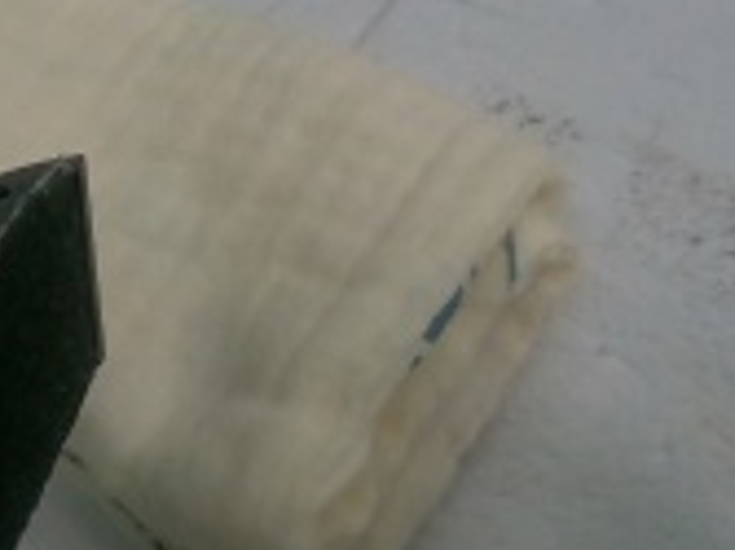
> Point to the towel, then give the depth in inches.
column 248, row 248, 5.1 inches
> Tell me the distance from the viewpoint to the surface at column 125, row 367.
4.8 inches
